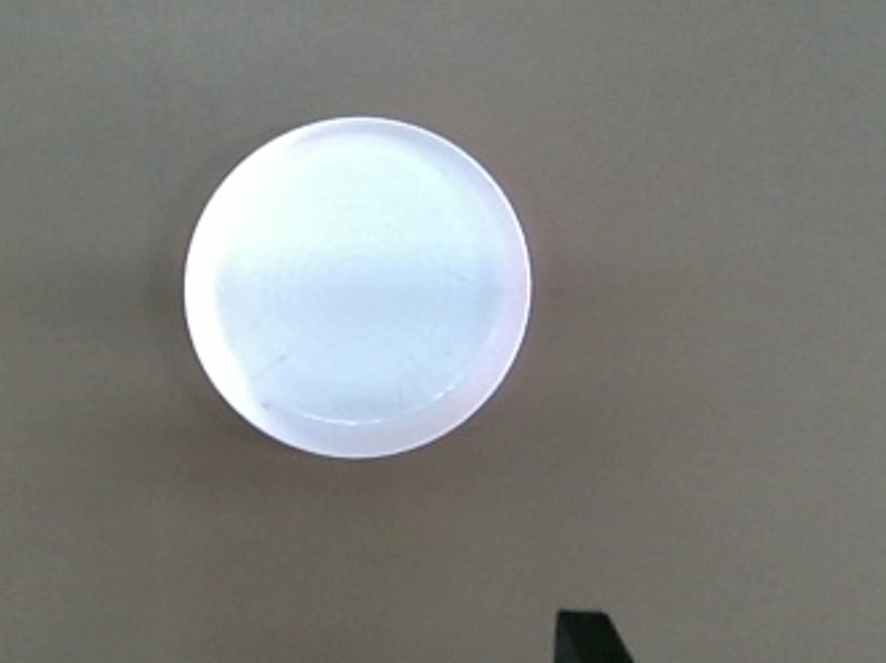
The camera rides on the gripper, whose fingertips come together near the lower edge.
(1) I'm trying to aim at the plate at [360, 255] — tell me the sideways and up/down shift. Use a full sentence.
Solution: Getting the TCP in line with the plate at [360, 255] takes 32 mm right and 14 mm up.
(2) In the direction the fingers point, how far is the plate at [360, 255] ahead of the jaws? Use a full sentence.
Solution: Moving straight along its axis, the tool tip reaches the level of the plate at [360, 255] after 407 mm.
